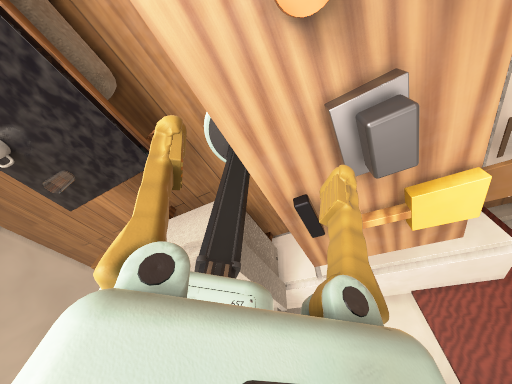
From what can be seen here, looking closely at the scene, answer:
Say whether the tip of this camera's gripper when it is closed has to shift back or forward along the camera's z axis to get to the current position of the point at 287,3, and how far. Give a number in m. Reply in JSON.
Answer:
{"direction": "forward", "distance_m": 0.066}

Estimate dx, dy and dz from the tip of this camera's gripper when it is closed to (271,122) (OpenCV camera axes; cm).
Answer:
(2.3, -9.3, 18.1)

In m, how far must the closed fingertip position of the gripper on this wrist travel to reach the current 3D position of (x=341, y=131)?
0.213

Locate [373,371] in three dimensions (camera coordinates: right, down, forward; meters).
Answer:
(0.025, 0.038, 0.040)

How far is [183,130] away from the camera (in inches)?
4.42

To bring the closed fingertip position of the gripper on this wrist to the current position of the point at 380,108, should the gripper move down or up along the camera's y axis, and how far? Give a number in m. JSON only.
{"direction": "up", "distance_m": 0.086}

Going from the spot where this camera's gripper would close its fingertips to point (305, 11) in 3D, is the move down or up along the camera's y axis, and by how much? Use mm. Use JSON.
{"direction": "up", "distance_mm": 171}

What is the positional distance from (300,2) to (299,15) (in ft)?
0.033

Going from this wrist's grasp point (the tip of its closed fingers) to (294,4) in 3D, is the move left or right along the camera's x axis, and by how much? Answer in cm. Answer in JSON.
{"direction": "right", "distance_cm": 3.8}

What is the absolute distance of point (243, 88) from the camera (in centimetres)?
28.3

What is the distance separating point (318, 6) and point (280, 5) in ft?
0.132

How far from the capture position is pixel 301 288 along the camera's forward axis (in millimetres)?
1400

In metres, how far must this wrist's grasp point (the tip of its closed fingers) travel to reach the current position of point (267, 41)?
0.206

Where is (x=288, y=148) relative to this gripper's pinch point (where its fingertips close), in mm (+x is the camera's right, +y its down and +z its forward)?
(56, -57, 212)

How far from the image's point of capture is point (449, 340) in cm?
111.7

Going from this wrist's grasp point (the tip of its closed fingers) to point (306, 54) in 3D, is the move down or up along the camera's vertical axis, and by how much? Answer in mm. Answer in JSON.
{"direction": "up", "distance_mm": 161}

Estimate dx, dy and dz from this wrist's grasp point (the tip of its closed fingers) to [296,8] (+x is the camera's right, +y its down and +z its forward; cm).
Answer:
(4.0, -17.3, 6.8)

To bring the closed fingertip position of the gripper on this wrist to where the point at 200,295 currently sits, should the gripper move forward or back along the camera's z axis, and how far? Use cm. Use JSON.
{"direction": "forward", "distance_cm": 11.7}

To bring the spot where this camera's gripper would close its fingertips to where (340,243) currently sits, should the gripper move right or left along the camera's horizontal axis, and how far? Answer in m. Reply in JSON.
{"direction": "right", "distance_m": 0.037}
